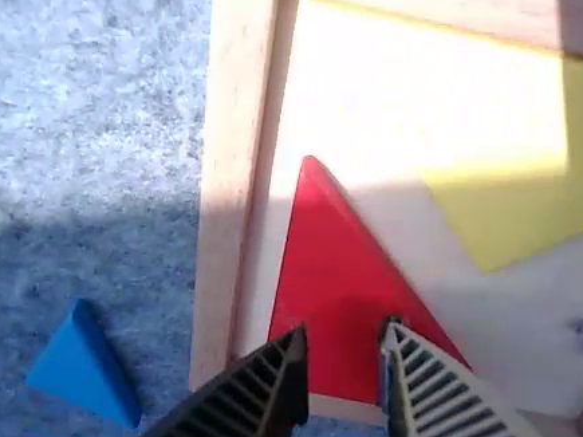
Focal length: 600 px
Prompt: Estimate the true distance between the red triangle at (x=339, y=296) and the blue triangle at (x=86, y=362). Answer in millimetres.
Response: 73 millimetres

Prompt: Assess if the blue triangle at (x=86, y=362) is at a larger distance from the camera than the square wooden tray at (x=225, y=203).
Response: Yes

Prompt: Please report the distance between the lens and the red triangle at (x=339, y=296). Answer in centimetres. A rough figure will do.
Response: 15 centimetres

